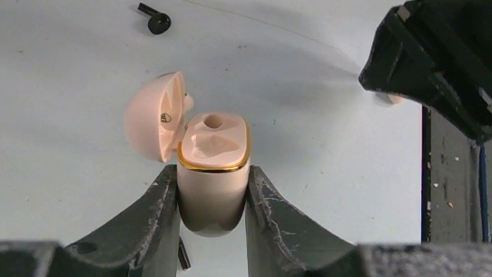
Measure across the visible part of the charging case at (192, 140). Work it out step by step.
Real size ≈ 4.9 cm
Endpoints: (152, 81), (242, 212)
Size in the image = √((242 − 152)² + (212 − 81)²) = 159 px
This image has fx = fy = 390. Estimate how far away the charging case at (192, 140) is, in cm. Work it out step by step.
Depth = focal length × real size / size in the image = 390 × 4.9 / 159 = 12.0 cm
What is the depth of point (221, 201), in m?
0.12
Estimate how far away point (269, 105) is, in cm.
32.3
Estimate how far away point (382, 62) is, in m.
0.29
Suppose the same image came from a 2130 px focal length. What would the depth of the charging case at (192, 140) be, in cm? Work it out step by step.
Depth = focal length × real size / size in the image = 2130 × 4.9 / 159 = 65.6 cm
